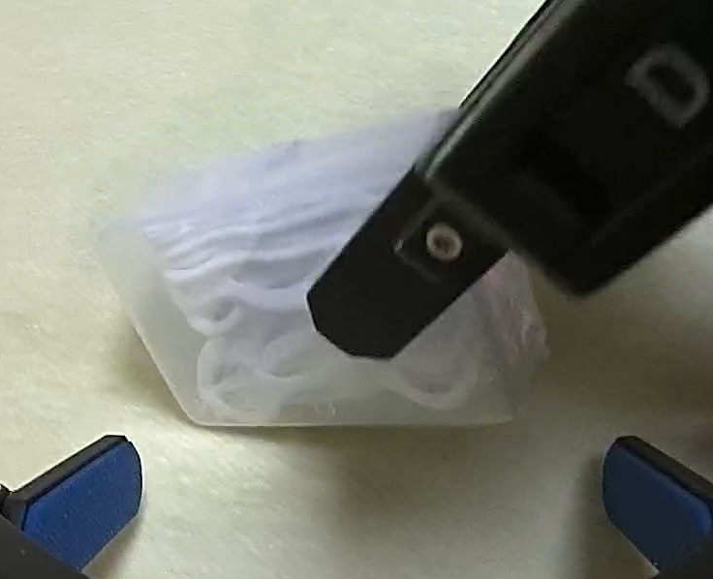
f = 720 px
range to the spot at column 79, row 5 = 0.264 m
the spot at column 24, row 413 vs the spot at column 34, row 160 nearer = The spot at column 24, row 413
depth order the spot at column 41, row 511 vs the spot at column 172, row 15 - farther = The spot at column 172, row 15
